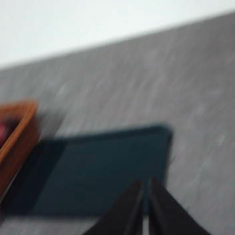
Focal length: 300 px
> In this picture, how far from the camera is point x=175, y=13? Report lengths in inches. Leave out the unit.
28.1
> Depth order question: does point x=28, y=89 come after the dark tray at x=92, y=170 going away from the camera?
Yes.
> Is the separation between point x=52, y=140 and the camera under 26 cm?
No.
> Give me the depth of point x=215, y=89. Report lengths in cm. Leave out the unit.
49.1
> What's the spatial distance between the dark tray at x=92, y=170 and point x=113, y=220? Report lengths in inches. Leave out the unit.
15.2
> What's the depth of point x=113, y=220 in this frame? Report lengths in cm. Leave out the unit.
8.8
